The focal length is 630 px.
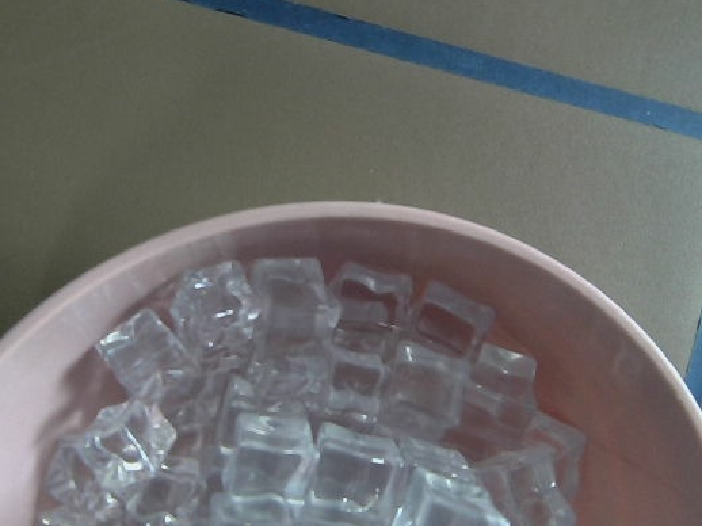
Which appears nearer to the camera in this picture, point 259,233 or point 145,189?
point 259,233

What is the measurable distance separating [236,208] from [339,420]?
0.288 feet

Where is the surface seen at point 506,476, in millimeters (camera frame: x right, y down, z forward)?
(47, 64, 191)

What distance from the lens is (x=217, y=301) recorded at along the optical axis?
0.179 meters

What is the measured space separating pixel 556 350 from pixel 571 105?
0.348 feet

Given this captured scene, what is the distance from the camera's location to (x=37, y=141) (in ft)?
0.723

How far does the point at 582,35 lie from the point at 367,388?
158 mm

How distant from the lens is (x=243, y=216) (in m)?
0.134

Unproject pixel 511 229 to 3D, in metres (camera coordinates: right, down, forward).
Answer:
(0.062, -0.013, 0.241)

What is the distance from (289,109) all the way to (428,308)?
3.58 inches

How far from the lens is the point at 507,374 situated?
196 millimetres

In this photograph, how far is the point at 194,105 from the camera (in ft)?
0.739

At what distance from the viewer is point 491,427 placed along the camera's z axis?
0.639 feet

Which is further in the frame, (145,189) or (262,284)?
(145,189)

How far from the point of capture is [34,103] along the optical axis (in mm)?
219

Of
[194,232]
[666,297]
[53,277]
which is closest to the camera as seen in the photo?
[194,232]

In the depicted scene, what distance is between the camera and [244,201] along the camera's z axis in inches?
9.04

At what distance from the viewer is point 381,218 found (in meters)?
0.138

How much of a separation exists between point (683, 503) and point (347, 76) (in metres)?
0.172

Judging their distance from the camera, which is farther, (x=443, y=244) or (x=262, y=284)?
(x=262, y=284)

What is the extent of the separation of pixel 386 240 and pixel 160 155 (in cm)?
10.7

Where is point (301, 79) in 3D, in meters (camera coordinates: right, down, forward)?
(-0.018, -0.067, 0.229)

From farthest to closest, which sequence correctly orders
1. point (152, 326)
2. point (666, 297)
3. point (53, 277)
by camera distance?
1. point (666, 297)
2. point (53, 277)
3. point (152, 326)
